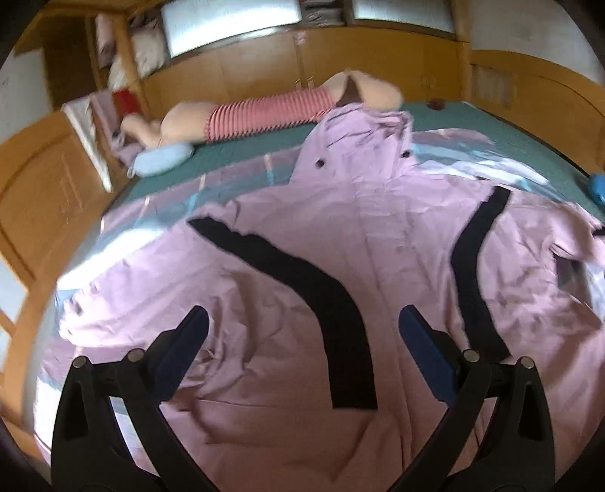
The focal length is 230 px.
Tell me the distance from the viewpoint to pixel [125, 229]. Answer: It's about 58.7 centimeters away.
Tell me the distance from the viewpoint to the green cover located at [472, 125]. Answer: It's about 82.6 centimeters away.
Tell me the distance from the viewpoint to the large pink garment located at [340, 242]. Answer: It's about 37.4 centimeters away.
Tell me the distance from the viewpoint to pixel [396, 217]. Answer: It's about 40.7 centimeters away.
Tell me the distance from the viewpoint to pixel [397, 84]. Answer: It's about 111.2 centimeters away.
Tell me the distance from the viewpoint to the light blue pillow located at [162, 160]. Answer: It's about 83.4 centimeters away.
